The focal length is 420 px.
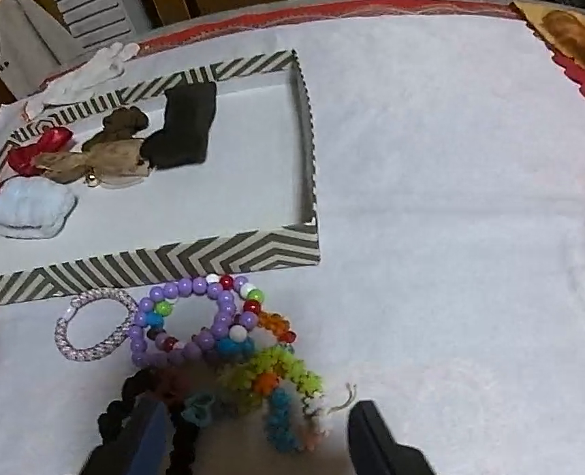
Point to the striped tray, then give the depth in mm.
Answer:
[136,271], 245 mm

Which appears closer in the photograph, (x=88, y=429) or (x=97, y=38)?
(x=88, y=429)

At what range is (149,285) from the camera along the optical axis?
0.842 ft

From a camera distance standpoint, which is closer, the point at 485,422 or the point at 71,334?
the point at 485,422

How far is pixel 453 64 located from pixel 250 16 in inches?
12.42

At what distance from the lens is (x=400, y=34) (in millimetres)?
450

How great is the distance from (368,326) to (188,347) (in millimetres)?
96

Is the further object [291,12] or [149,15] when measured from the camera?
[149,15]

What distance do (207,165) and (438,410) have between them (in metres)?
0.245

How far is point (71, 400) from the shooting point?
0.697 ft

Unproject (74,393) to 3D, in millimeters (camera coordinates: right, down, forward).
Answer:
(-132, 92, 216)

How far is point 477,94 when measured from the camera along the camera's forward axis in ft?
1.151

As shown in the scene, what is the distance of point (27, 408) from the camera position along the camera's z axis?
0.212 m

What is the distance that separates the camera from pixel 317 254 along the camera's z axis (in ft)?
0.788

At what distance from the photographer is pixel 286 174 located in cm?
30.4

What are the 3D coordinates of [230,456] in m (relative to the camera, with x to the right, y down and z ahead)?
(-0.029, 0.107, 0.183)

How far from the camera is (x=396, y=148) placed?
12.24 inches

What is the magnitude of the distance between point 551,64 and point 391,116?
0.242 m
